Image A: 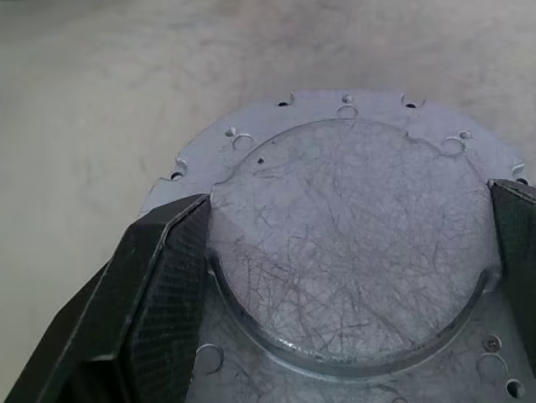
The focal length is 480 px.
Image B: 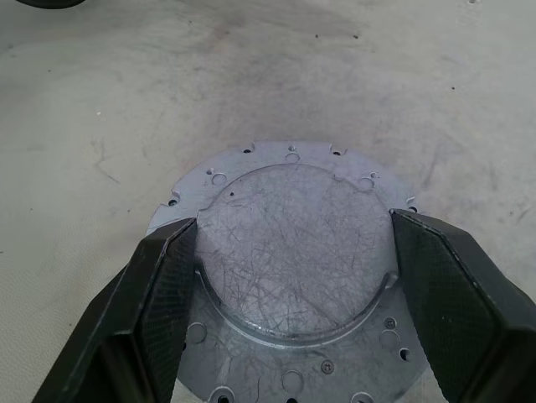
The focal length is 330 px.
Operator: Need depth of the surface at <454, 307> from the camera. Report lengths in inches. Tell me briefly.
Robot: 2.6 inches, roughly.
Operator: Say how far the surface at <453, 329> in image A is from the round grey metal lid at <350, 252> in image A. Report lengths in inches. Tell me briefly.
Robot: I get 0.9 inches.
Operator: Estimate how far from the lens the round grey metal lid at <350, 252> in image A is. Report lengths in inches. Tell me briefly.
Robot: That's 3.8 inches.
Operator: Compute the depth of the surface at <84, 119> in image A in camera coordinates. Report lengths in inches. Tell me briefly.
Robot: Roughly 7.9 inches from the viewpoint.
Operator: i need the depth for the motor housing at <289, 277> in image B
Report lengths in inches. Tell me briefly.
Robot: It's 3.7 inches away.
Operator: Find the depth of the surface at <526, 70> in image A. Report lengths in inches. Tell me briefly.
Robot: Its depth is about 6.7 inches.
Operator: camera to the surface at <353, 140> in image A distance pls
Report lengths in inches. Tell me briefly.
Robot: 4.4 inches from the camera.
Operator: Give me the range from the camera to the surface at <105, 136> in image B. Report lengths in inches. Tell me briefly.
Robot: Looks like 6.7 inches.
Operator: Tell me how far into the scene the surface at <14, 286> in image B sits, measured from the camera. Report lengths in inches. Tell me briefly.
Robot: Close to 5.0 inches.
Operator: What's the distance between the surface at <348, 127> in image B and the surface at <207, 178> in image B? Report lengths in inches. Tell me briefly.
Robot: Looks like 3.7 inches.
